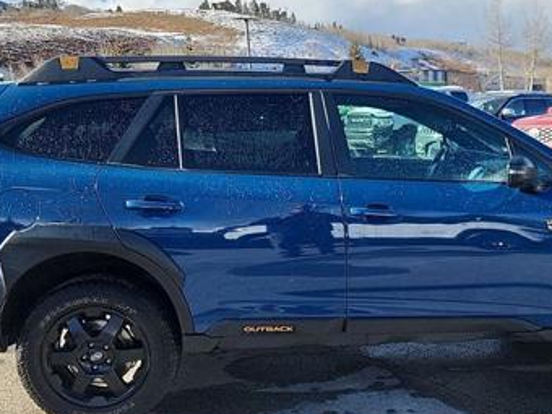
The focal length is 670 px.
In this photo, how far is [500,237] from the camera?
328cm

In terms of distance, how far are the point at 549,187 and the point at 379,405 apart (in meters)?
1.50

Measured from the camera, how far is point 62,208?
330 cm

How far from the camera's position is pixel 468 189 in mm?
3310

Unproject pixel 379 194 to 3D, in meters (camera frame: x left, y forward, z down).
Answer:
(-0.51, 3.29, -0.06)

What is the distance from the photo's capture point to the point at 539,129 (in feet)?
40.4

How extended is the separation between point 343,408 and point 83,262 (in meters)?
1.56

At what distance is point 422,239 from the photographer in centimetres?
327

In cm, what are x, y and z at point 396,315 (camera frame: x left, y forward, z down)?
(-63, 339, 56)

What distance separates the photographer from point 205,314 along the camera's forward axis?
3.37 metres

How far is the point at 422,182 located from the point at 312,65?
97 cm

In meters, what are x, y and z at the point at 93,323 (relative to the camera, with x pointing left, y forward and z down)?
(0.91, 3.47, 0.59)

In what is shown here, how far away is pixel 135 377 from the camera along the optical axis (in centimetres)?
349

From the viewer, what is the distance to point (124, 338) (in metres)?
3.49

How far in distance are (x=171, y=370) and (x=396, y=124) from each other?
1.73 m

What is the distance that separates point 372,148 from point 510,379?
168cm

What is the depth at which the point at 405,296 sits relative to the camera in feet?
11.0

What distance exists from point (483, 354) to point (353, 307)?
142 cm
